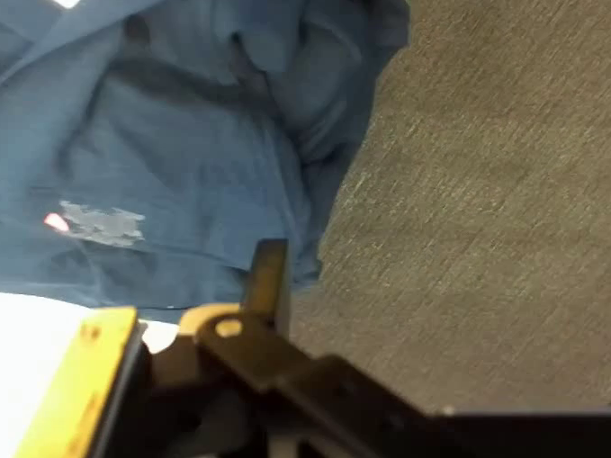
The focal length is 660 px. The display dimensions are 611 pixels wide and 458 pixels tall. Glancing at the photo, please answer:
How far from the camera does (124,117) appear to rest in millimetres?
286

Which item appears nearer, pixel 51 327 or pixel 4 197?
pixel 4 197

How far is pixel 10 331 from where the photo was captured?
0.57m

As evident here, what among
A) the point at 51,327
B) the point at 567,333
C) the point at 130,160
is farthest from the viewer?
the point at 567,333

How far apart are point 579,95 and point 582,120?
0.06 m

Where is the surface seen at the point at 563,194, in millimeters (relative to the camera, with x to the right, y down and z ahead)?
(572, -75, 1423)

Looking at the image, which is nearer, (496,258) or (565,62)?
(565,62)

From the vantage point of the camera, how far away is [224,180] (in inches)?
12.11

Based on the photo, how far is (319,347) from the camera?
1.60 metres

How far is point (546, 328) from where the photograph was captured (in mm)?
1621

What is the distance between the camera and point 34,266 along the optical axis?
333mm

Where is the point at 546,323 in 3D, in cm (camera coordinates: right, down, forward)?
(59.8, 23.4, 161.1)

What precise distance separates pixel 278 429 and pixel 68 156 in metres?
0.22

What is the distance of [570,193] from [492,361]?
0.49 meters

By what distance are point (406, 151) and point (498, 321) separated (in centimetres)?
53.4

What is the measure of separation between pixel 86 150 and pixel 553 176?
127.6cm

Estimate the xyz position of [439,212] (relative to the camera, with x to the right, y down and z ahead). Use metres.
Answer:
(0.294, -0.036, 1.428)

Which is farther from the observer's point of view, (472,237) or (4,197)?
(472,237)

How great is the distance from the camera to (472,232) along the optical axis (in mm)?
1459

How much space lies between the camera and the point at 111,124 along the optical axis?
287 mm

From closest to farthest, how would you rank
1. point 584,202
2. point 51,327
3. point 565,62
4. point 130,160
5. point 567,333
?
point 130,160, point 51,327, point 565,62, point 584,202, point 567,333

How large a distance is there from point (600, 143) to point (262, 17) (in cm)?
126.8

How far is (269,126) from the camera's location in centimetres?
30.2
